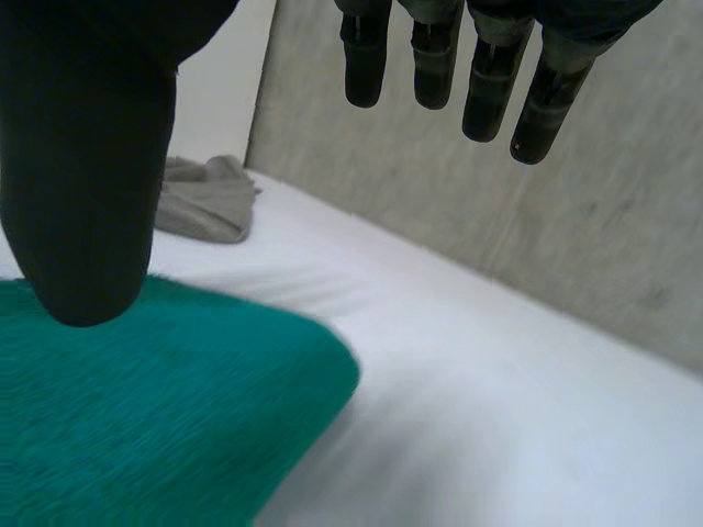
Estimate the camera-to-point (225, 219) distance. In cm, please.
The camera is 51.5 cm from point (225, 219).
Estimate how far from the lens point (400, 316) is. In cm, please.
Approximately 43.4 cm.
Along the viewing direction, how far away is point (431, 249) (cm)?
Depth: 72.3 cm.
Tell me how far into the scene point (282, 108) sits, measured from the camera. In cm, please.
I'd say 88.0 cm.
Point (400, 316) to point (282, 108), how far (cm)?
Approximately 60.7 cm.
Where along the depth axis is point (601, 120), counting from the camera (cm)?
Depth: 55.6 cm.
